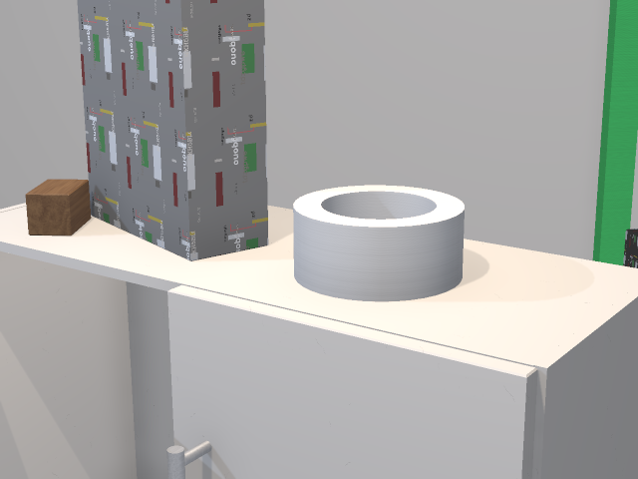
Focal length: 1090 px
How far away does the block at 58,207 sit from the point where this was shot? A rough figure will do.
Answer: 821 mm
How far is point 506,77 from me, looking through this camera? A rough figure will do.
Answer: 3775 mm
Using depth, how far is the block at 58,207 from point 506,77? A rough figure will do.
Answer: 3118 mm
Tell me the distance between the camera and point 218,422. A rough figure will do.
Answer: 704 mm
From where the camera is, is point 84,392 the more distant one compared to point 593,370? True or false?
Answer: True
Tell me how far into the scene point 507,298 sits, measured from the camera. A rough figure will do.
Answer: 684 mm
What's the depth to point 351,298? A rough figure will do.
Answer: 683 mm
